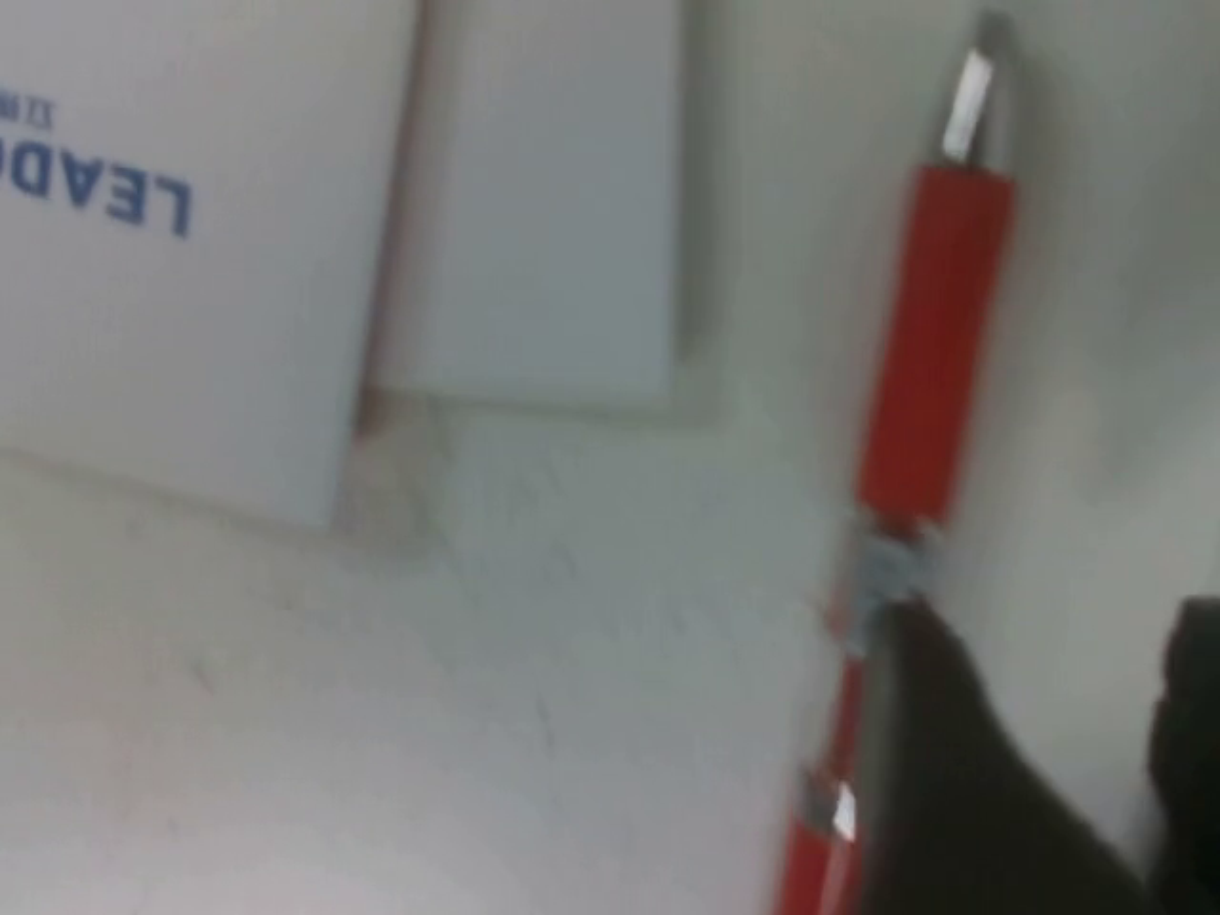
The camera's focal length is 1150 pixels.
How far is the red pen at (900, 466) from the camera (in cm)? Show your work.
Physical size: about 1.2 cm
Edges: (860, 458), (955, 477)
Size in pixels = sqrt((955 - 860)^2 + (477 - 458)^2) = 97 px
Distance from the camera = focal length * physical size / size in pixels = 1150 * 1.2 / 97 = 14.2 cm
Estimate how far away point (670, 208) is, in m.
0.149
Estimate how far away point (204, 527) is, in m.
0.166
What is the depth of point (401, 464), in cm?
16.1
